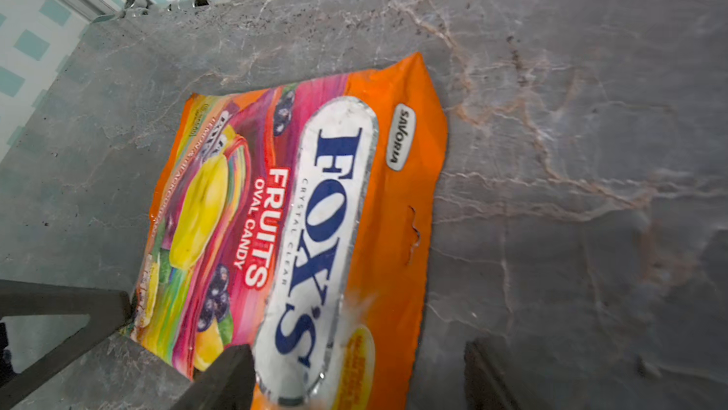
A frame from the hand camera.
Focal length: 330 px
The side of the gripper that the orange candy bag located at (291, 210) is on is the left.
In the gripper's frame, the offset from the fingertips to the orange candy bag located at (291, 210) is 1.0 inches to the left, 1.0 inches up and 1.7 inches forward.
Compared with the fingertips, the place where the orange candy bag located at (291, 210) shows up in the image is higher.
